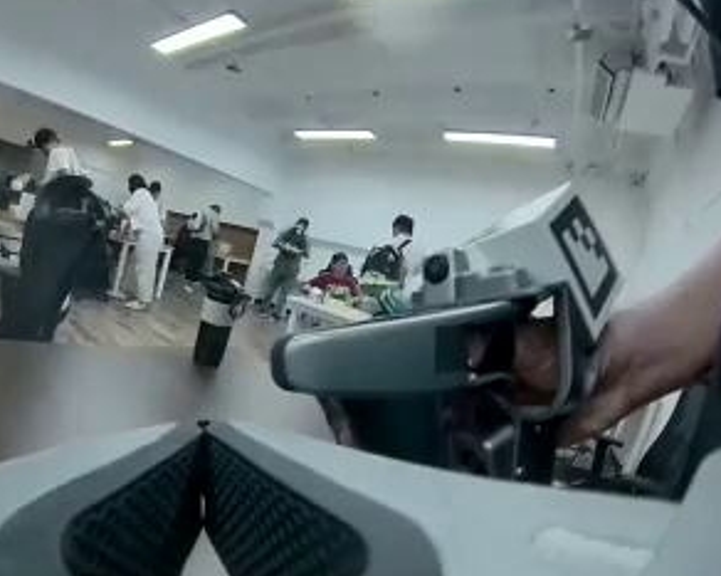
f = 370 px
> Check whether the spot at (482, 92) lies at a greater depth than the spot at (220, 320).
yes
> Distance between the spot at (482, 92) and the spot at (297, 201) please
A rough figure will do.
approximately 10 feet
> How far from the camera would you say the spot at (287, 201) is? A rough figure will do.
approximately 19 feet
